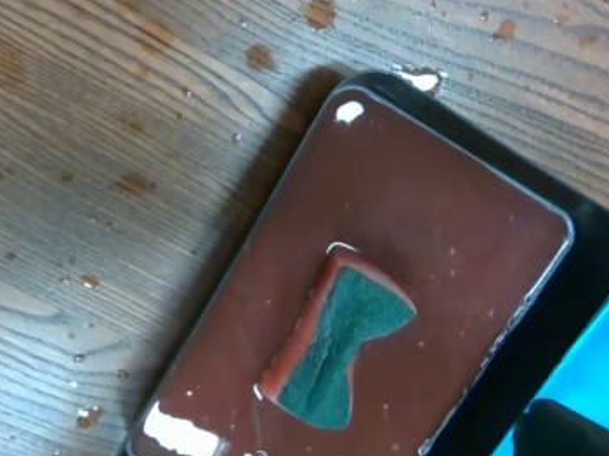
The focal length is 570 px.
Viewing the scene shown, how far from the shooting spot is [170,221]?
30.1cm

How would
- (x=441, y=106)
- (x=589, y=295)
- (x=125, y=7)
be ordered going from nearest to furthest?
1. (x=125, y=7)
2. (x=441, y=106)
3. (x=589, y=295)

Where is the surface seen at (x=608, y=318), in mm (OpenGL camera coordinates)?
(184, -55, -363)

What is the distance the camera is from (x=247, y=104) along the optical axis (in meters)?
0.294

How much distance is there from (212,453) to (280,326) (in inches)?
3.56

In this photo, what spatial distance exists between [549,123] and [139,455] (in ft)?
0.994

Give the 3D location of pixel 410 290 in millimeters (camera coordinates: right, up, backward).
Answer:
(60, -36, -335)

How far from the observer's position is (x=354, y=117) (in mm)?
302

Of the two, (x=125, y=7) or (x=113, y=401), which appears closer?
(x=125, y=7)

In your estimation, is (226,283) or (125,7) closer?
(125,7)

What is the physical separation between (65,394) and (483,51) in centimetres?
30.2

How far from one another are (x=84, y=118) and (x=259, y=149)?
0.303 feet

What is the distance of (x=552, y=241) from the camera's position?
13.52 inches

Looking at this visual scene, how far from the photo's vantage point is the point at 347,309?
0.322m

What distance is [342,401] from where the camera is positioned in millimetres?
337

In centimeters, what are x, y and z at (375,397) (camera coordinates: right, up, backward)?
(4.2, -10.3, -34.9)

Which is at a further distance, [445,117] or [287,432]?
[287,432]

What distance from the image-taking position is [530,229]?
1.111ft

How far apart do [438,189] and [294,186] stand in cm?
8.1

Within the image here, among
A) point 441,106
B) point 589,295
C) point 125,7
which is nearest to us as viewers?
point 125,7

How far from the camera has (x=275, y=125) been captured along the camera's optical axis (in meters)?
0.299

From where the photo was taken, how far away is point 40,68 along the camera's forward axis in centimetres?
26.9

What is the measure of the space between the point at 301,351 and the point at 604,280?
0.570 feet
